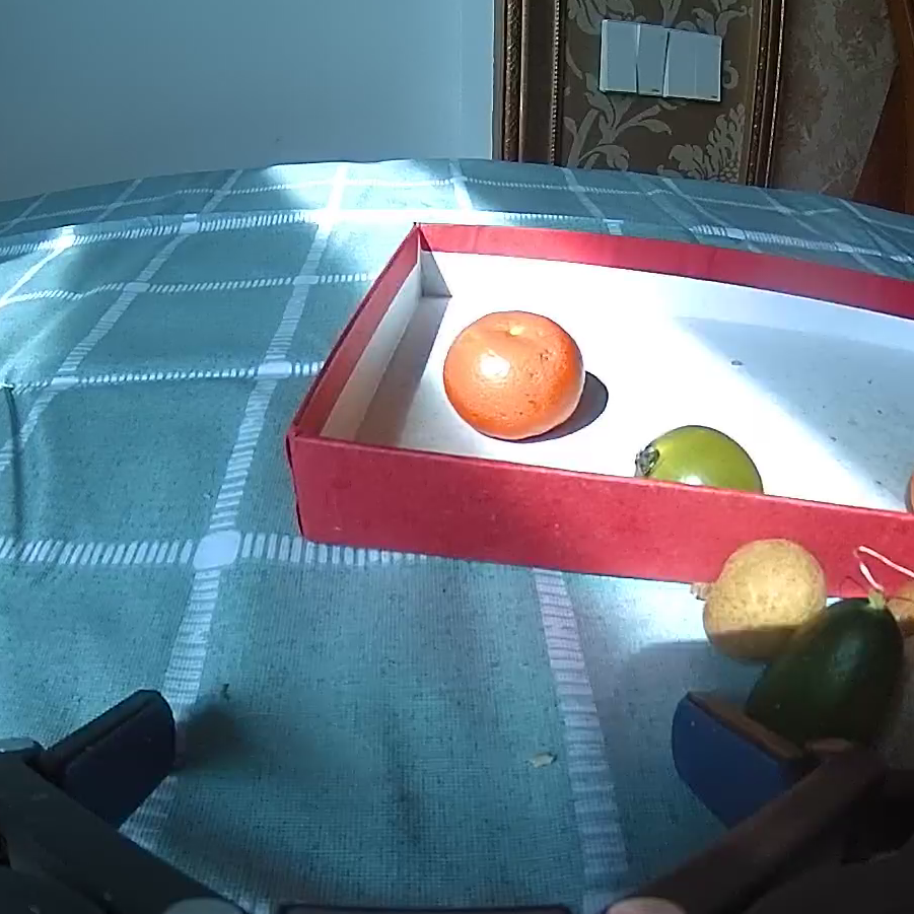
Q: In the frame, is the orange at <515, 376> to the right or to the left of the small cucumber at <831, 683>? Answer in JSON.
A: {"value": "left"}
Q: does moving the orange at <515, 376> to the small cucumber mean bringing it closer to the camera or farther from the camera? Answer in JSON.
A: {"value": "closer"}
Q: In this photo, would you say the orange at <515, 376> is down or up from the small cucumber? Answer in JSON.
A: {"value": "up"}
